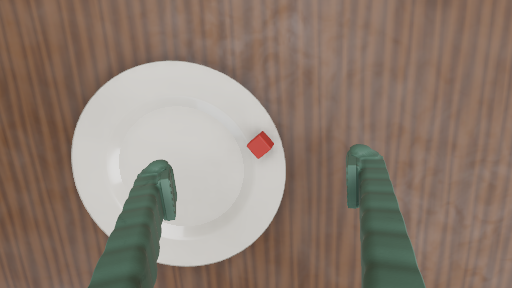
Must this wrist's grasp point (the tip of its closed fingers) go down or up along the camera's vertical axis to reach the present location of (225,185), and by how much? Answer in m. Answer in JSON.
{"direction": "down", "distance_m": 0.027}

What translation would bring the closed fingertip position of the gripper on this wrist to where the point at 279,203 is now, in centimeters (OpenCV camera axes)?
(2.6, 4.7, 10.4)

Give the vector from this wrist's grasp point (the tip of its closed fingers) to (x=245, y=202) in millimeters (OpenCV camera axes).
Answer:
(-16, 47, 110)

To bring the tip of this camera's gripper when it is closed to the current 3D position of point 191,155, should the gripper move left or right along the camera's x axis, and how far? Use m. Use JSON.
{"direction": "left", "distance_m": 0.083}

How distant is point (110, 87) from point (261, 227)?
0.800 ft

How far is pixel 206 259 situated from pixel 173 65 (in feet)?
0.806

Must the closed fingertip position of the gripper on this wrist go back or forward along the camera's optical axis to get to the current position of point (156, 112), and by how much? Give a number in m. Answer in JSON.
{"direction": "forward", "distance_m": 0.095}

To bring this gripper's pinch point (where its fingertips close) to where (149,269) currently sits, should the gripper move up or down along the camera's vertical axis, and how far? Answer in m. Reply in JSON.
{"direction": "down", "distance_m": 0.030}

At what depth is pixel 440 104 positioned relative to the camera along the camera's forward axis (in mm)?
320

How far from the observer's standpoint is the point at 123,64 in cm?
32.1

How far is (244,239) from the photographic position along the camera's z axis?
35.0 centimetres

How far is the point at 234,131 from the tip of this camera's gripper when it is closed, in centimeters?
10.6

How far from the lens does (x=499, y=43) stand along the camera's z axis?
30.3cm

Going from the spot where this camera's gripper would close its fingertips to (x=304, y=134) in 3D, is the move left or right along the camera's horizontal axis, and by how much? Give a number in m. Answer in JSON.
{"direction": "right", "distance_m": 0.056}

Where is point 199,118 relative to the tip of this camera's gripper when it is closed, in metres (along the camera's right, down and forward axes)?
(-0.071, -0.056, 0.096)

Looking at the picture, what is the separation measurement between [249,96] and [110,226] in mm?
244

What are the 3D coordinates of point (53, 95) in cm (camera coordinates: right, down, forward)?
(-24.6, -5.9, 33.2)

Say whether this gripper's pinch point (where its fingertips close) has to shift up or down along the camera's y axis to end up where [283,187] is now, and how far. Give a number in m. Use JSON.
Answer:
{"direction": "down", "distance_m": 0.027}

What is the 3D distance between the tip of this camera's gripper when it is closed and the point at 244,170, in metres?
0.109

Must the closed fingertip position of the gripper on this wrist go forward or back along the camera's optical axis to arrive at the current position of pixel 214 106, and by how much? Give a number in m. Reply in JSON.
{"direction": "forward", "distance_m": 0.083}
